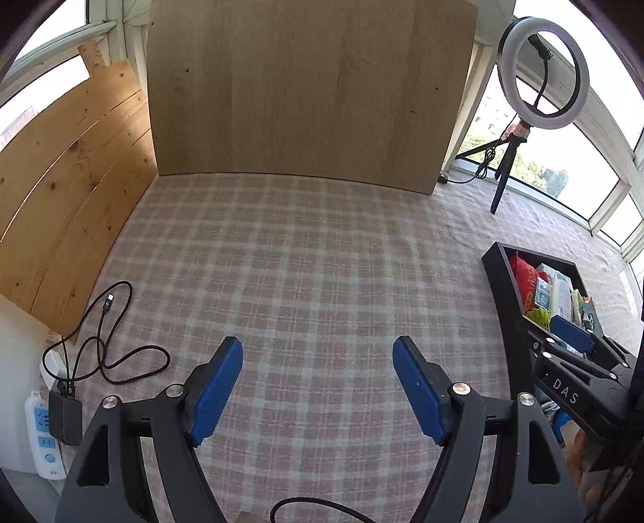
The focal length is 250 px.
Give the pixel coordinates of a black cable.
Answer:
(105, 340)

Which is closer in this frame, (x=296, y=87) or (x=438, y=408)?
(x=438, y=408)

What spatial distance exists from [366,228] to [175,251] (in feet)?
0.914

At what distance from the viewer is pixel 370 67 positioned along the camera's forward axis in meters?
0.268

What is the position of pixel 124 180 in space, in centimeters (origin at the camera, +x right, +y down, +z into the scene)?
(-34.1, -16.4, 31.1)

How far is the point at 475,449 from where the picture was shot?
0.043 m

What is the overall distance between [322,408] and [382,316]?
127 millimetres

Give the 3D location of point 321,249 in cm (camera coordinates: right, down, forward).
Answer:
(0.4, -3.2, 32.9)

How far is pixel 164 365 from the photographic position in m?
0.223

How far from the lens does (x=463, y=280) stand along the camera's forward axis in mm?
327

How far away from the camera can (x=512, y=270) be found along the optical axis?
288mm

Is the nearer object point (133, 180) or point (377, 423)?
point (377, 423)

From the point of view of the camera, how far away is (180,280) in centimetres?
28.3

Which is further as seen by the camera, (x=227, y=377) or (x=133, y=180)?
(x=133, y=180)

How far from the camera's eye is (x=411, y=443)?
20.7 cm

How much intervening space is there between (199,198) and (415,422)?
1.448ft

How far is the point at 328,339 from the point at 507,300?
26.7 centimetres

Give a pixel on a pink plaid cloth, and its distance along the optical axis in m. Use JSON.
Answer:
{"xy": [306, 274], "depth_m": 0.307}

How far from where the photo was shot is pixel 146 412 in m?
0.058
